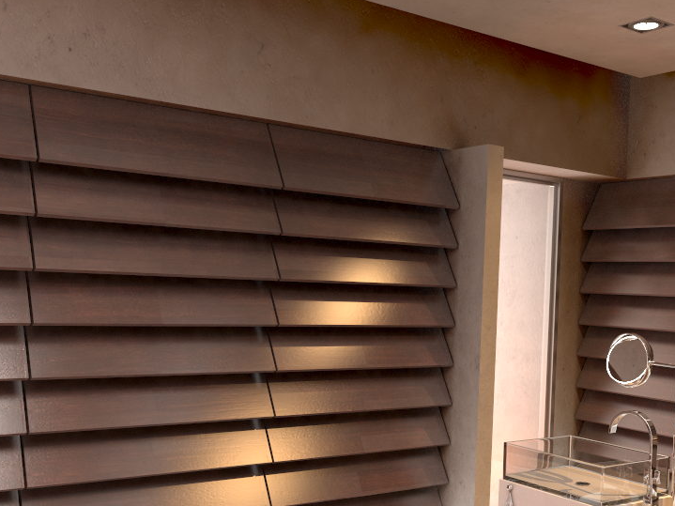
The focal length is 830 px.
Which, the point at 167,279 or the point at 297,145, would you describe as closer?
the point at 167,279

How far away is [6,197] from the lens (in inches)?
113

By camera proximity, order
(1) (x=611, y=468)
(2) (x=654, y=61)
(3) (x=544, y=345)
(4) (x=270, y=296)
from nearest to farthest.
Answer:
(1) (x=611, y=468)
(4) (x=270, y=296)
(2) (x=654, y=61)
(3) (x=544, y=345)

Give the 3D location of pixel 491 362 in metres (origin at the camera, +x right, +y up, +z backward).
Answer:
(0.72, -0.52, -3.88)

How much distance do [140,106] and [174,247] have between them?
22.1 inches

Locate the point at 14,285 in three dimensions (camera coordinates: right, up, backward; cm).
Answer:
(-113, -12, -292)

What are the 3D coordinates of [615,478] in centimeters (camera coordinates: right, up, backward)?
(84, -68, -248)

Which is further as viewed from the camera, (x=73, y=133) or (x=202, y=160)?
(x=202, y=160)

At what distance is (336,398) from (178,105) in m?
1.40

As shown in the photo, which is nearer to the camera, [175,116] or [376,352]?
[175,116]

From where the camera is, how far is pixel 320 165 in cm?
364

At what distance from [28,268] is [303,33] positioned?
154 cm

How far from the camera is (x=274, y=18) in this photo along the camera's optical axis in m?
3.53

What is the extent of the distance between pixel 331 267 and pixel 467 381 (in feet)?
2.90

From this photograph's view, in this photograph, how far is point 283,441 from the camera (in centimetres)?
348

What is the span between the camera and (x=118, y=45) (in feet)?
10.3

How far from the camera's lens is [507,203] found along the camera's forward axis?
469 centimetres

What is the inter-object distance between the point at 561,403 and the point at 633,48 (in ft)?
6.81

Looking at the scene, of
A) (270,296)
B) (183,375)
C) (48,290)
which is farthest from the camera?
(270,296)

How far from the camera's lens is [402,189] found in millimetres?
3844

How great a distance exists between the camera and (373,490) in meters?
3.70

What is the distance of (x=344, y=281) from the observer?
3617 millimetres

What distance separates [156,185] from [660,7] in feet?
7.05
